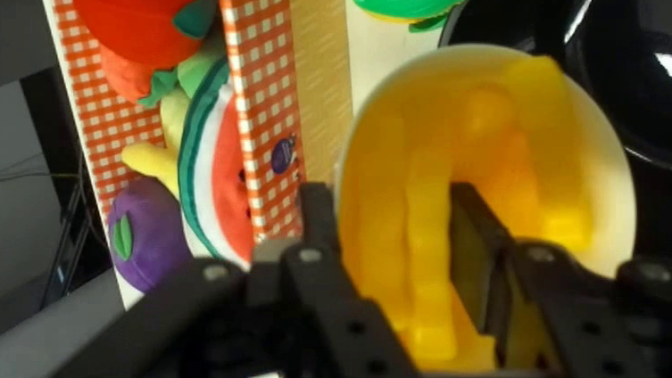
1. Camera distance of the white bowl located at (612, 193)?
17.4 centimetres
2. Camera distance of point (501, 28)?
24.4 centimetres
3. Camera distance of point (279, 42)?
32.0 centimetres
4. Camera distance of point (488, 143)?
17.6 centimetres
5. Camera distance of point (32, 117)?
280.6 centimetres
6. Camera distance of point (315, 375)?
10.3 centimetres
